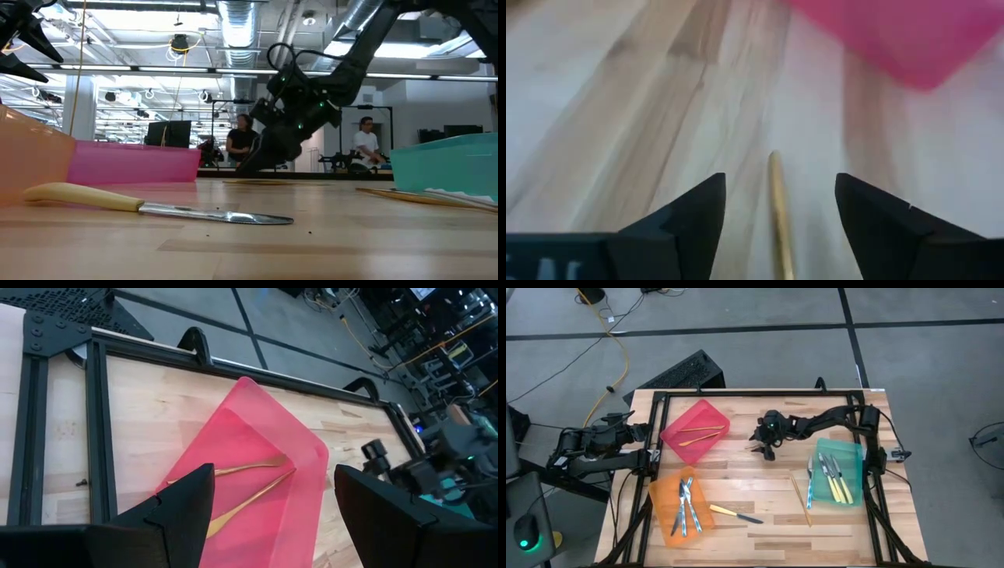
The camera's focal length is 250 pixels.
Robot, how far up or down in your own frame do you need to shift to line up with the gold utensil seen at [779, 218]? Answer: The gold utensil seen at [779, 218] is 1 in down.
distance camera the gold utensil seen at [779, 218] Answer: Estimated at 5 in.
